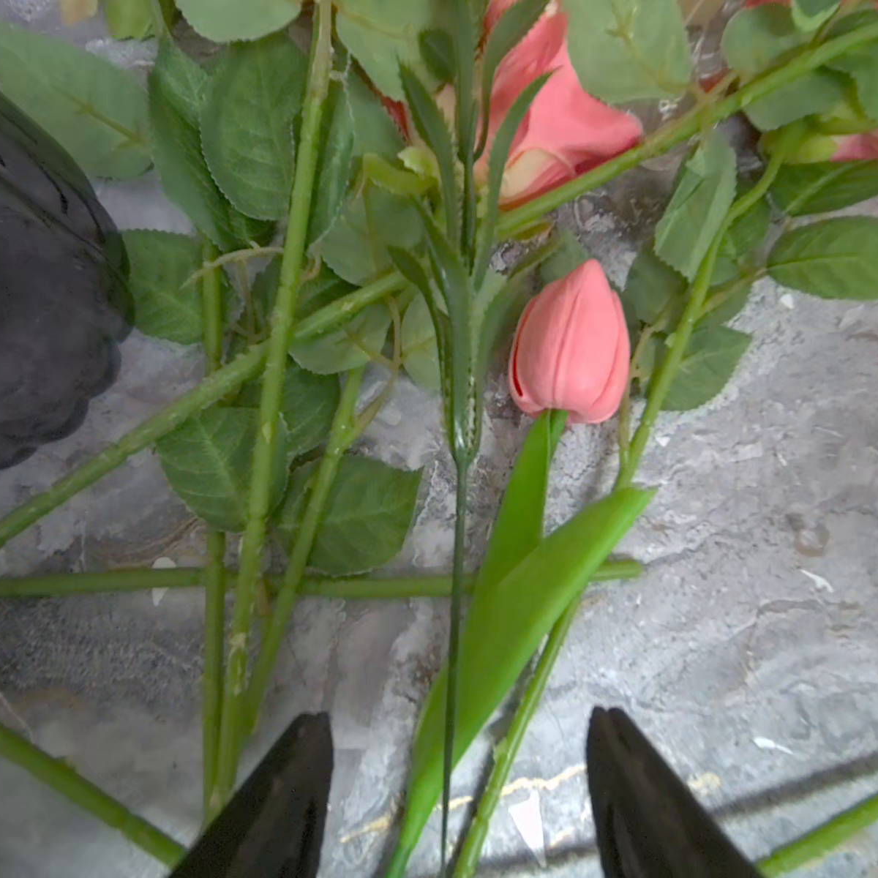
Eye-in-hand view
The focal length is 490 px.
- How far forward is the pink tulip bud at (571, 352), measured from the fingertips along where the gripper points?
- About 7.1 cm, forward only.
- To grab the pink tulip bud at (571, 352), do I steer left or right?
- Going by the photo, right.
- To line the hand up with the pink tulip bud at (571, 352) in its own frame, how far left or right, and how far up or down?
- The gripper should go 3.1 cm to the right and 4.9 cm up.
